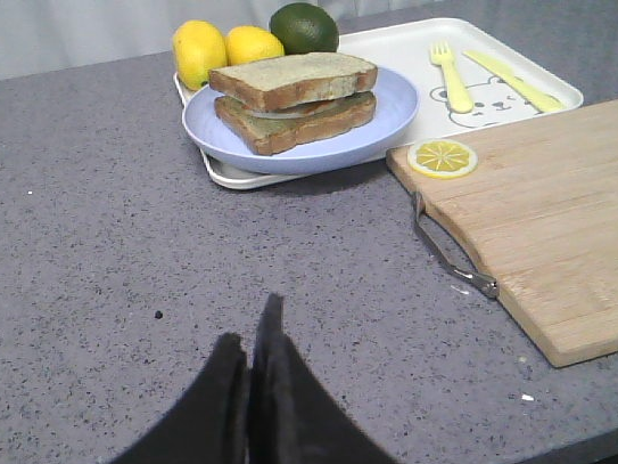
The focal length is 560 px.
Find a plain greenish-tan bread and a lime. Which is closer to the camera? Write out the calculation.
Plain greenish-tan bread: pixel (291, 79), depth: about 48.6 cm
Lime: pixel (304, 25), depth: about 63.1 cm
Comparison: 48.6 < 63.1
Answer: plain greenish-tan bread
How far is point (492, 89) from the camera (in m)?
0.595
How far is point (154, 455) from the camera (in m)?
0.073
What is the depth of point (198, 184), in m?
0.510
